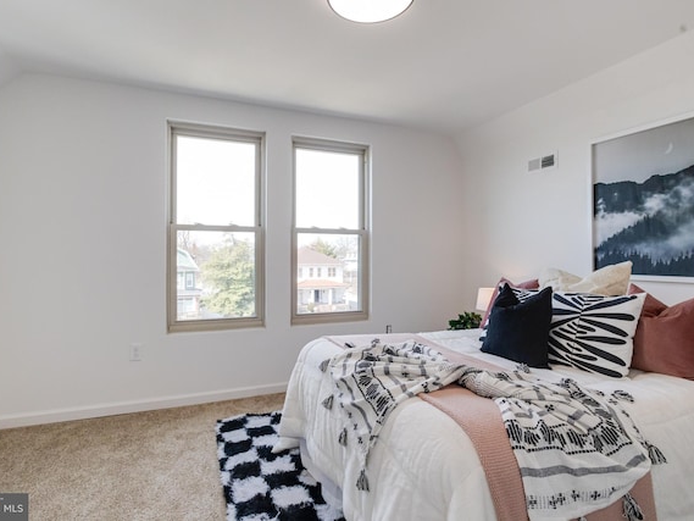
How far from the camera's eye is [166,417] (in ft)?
8.68

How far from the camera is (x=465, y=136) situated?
149 inches

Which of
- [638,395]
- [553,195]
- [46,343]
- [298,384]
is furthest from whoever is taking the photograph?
[553,195]

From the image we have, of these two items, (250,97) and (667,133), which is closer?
(667,133)

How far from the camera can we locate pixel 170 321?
2.94 meters

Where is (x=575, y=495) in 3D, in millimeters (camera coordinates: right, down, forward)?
(658, 681, 1095)

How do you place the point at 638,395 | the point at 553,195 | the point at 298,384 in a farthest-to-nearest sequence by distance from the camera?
the point at 553,195 > the point at 298,384 > the point at 638,395

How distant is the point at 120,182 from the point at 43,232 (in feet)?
2.01

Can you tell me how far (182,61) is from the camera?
7.84 feet

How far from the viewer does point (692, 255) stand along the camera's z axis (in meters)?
2.21

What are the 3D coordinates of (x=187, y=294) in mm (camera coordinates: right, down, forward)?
(-1321, 282, 3007)

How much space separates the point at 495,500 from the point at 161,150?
9.83 ft

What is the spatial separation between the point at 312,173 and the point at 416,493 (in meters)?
2.83

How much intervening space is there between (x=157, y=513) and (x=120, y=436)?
936 millimetres

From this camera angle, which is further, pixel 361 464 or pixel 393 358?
pixel 393 358

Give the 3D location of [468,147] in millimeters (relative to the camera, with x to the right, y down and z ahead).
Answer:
(1248, -1166, 3848)

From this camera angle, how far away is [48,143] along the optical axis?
2535 millimetres

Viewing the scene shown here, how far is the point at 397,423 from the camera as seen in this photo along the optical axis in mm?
1258

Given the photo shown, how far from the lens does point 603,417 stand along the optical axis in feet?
4.10

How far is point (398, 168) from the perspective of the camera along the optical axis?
12.1 feet

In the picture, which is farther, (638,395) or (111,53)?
(111,53)

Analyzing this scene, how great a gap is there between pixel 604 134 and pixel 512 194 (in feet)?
2.82

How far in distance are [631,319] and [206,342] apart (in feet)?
9.11
